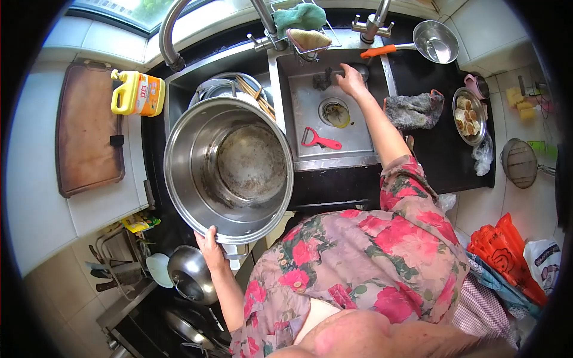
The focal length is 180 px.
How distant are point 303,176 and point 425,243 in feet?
1.23

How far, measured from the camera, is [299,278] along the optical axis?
0.870 ft

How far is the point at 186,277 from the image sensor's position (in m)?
0.61

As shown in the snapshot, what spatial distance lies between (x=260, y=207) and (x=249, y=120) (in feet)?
0.79

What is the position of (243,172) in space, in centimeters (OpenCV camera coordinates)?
(-13.0, -3.8, 51.6)

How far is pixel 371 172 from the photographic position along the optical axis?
1.543 ft

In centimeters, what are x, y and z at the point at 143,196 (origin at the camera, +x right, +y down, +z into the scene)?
(-54.4, 4.0, 52.7)

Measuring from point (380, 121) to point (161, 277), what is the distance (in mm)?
1052

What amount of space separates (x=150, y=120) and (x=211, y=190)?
16.01 inches

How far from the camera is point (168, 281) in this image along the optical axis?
0.65 meters

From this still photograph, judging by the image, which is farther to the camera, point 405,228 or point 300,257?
point 300,257

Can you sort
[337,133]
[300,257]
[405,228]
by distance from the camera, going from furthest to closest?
[337,133], [300,257], [405,228]

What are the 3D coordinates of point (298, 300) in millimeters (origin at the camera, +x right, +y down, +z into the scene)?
(14, 166, 230)

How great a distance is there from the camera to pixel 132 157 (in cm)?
47.5

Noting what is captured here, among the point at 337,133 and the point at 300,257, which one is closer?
the point at 300,257

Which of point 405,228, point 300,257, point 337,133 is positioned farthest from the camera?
point 337,133

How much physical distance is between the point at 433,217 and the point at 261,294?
0.983ft

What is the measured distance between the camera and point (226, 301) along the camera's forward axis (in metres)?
0.35

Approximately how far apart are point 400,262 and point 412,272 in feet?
0.07

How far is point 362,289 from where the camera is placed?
6.27 inches

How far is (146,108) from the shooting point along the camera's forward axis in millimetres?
434

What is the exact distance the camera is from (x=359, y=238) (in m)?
0.23
